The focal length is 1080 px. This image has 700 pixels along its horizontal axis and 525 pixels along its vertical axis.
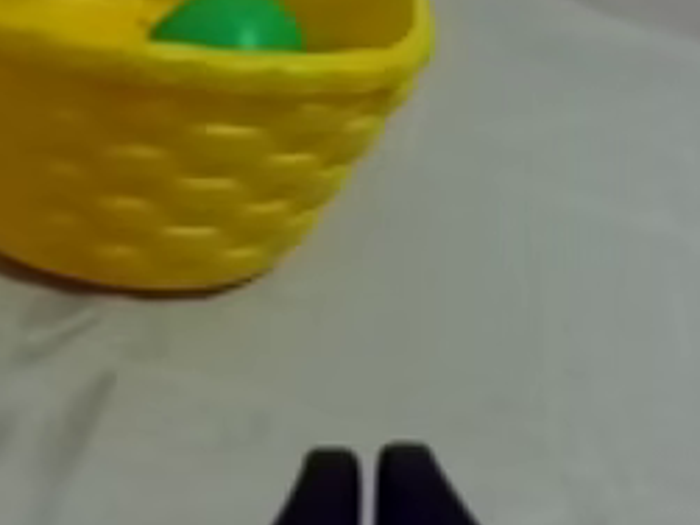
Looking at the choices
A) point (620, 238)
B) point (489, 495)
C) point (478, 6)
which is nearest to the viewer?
point (489, 495)

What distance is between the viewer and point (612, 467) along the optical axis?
0.391 metres

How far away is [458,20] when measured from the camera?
0.620m

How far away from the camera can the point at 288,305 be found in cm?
41.1

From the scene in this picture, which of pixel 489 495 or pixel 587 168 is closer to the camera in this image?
pixel 489 495

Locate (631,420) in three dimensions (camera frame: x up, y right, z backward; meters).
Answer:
(-0.062, 0.111, -0.413)

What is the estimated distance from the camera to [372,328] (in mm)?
415

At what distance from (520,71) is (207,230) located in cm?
28.6

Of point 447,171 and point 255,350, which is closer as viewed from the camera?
point 255,350

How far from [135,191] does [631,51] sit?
1.338 feet

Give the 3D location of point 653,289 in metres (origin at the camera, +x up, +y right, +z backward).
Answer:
(-0.012, 0.138, -0.478)

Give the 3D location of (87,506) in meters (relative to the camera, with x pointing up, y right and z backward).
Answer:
(-0.075, -0.081, -0.321)

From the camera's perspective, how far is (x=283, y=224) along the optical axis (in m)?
0.382

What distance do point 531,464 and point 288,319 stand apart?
0.345ft

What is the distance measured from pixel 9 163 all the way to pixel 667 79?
17.18 inches

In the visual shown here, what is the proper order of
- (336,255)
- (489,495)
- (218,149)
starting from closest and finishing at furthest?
(218,149) < (489,495) < (336,255)

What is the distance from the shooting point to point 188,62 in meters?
0.308

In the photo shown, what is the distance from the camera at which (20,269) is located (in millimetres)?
387

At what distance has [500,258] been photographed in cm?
46.6

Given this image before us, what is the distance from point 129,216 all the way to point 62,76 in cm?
6.2

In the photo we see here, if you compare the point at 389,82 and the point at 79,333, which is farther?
the point at 79,333

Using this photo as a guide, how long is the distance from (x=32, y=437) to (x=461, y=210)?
0.227 m

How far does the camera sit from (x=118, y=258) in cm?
36.9
